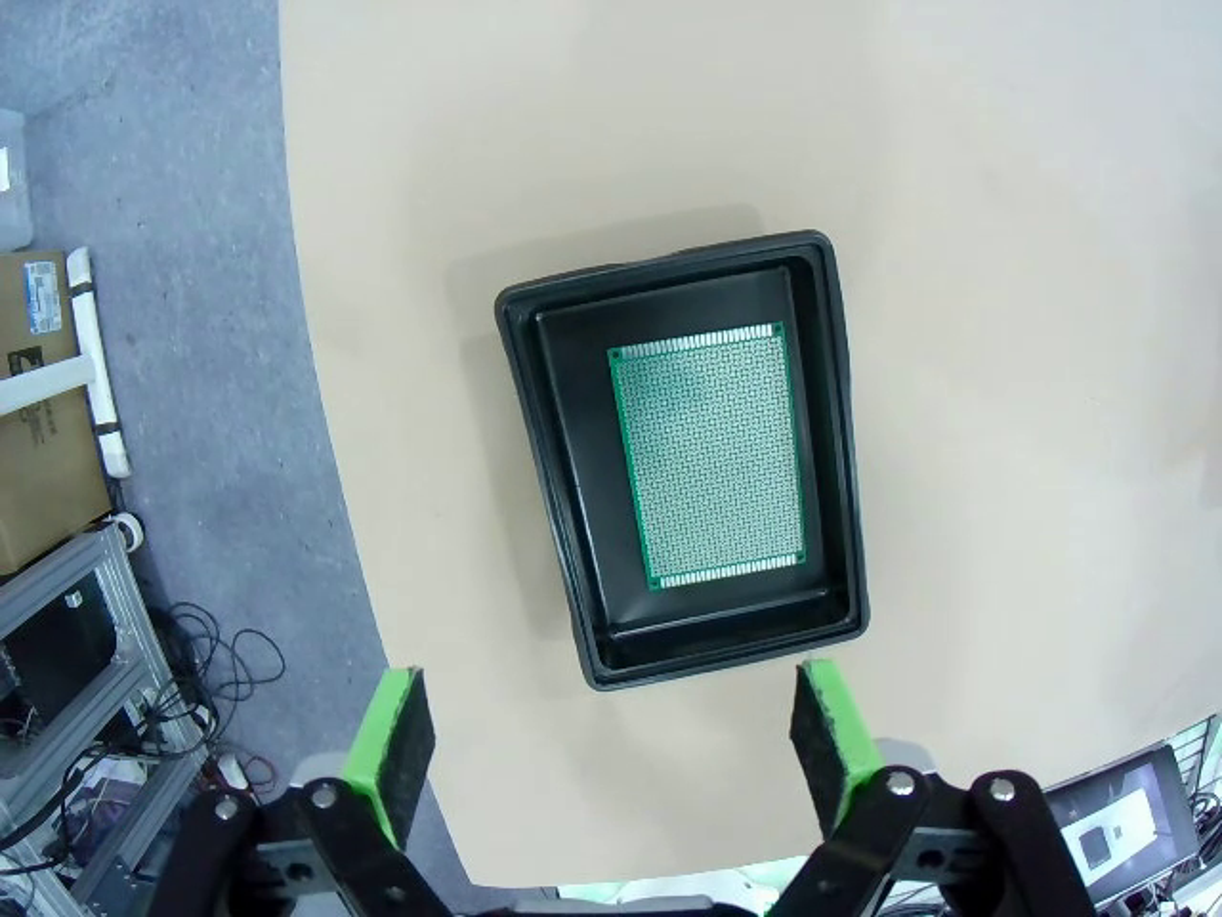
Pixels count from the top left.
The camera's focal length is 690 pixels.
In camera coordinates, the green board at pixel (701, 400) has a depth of 0.30 metres.
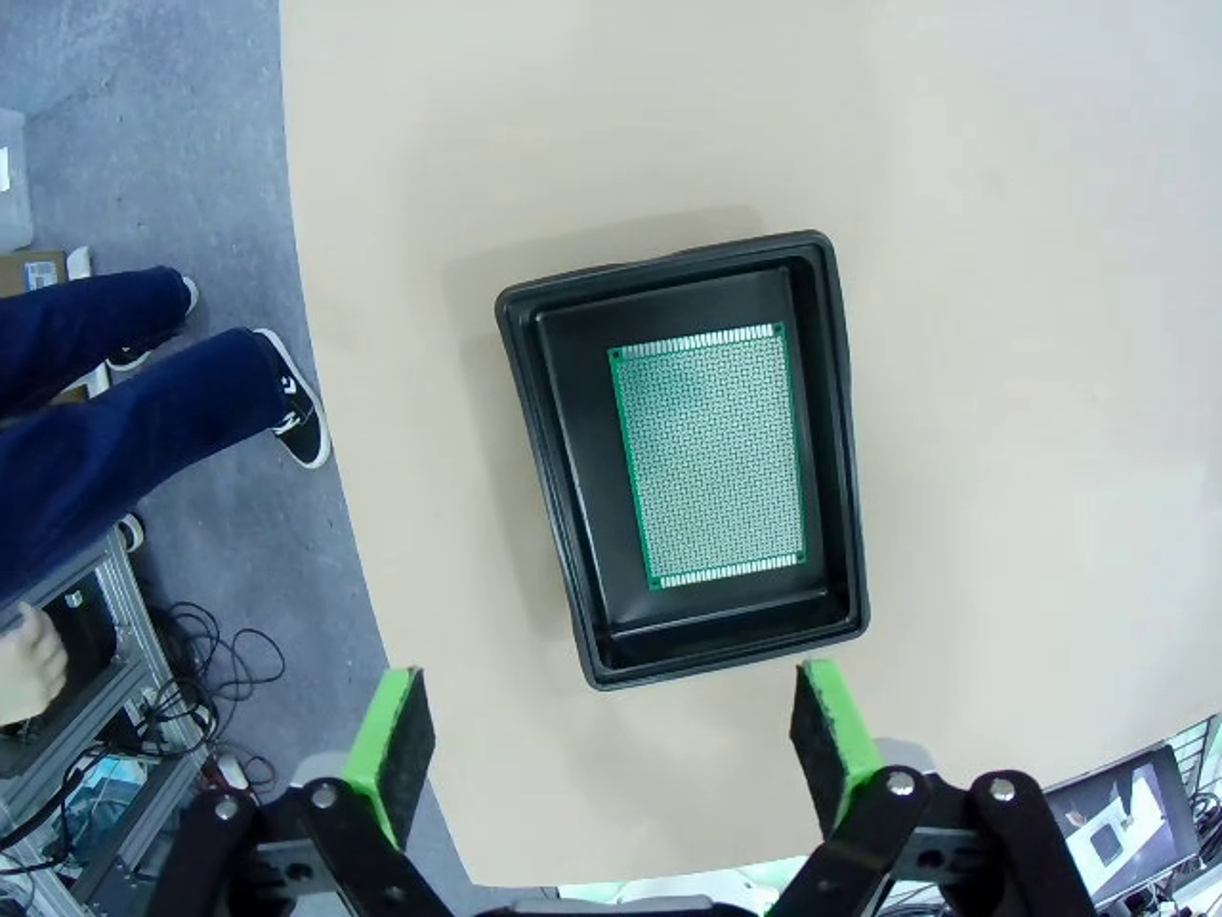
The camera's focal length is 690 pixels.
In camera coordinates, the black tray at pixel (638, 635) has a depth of 0.33 metres.
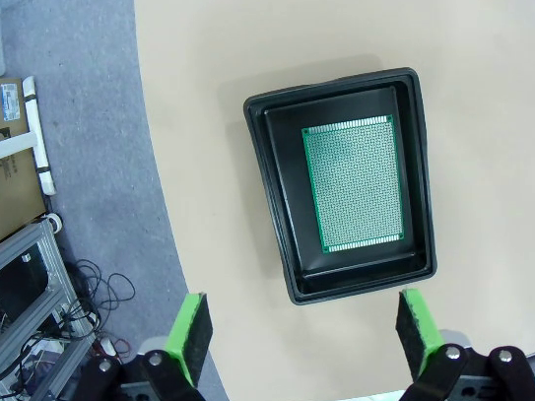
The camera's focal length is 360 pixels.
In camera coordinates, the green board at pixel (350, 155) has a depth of 0.30 metres.
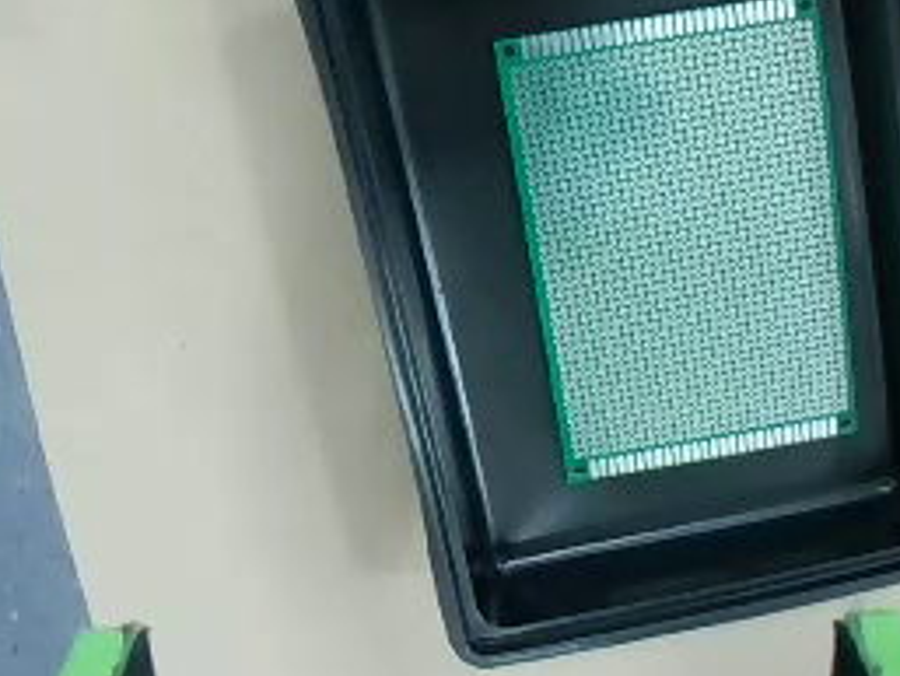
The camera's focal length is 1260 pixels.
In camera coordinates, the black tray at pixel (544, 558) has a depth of 0.34 metres.
